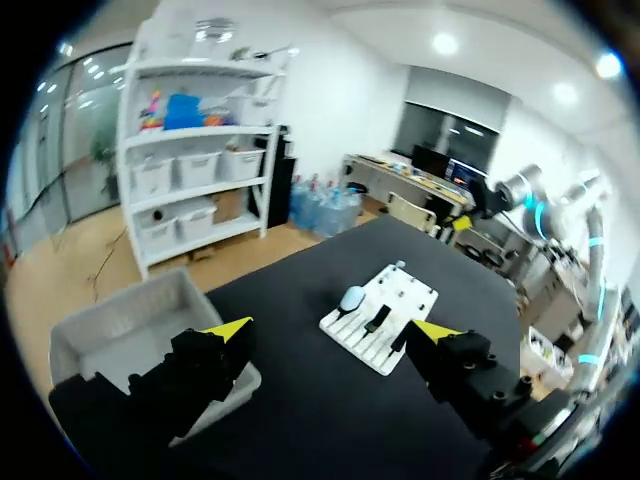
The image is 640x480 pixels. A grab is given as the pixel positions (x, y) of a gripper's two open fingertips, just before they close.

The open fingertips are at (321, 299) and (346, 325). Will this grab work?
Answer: No

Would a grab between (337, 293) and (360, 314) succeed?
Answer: Yes

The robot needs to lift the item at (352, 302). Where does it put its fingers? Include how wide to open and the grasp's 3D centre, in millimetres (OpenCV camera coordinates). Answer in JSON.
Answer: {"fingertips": [[340, 295], [359, 310]], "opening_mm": 48, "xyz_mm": [37, 111, 385]}

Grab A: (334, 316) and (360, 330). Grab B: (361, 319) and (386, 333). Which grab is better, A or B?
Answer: B

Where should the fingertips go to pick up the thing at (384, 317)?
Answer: [[365, 320], [382, 332]]

